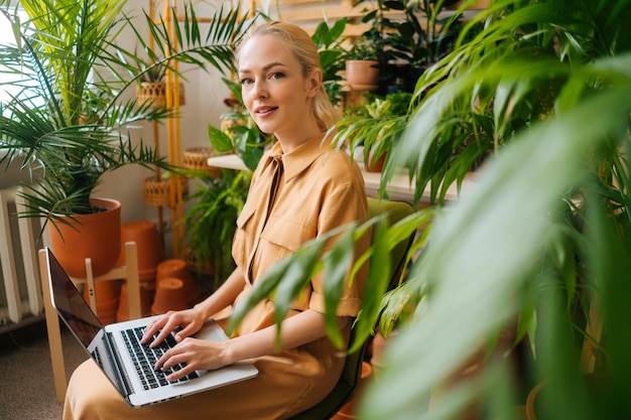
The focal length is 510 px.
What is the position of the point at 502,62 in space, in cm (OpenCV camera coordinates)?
(16, -13, 44)

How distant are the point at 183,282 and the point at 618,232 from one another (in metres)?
2.13

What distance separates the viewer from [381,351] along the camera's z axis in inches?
67.5

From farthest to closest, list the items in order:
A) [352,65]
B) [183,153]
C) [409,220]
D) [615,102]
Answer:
[183,153] > [352,65] > [409,220] > [615,102]

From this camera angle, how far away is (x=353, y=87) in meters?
2.08

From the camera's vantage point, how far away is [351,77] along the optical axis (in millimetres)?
2047

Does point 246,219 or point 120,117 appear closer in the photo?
point 246,219

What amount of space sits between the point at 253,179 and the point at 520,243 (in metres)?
1.25

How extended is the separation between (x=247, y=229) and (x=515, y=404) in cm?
109

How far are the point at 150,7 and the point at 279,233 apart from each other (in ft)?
5.70

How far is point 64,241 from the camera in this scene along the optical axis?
1.54 meters

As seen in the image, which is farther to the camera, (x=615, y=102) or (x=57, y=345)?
(x=57, y=345)

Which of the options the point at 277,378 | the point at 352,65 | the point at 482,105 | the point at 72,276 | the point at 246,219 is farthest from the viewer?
the point at 352,65

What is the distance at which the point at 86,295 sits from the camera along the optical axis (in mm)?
1941

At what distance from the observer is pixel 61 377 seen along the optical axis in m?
1.81

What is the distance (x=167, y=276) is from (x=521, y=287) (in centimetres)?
227

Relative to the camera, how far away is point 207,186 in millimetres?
2789

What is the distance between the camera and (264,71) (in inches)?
47.8

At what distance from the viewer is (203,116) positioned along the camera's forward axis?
3.03 meters

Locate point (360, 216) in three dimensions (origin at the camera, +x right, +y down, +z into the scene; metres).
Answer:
(0.10, 0.01, 1.11)

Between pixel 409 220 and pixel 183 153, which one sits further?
pixel 183 153

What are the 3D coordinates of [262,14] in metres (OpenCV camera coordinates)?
(-0.17, -0.62, 1.63)

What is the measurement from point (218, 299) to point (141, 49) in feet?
5.97
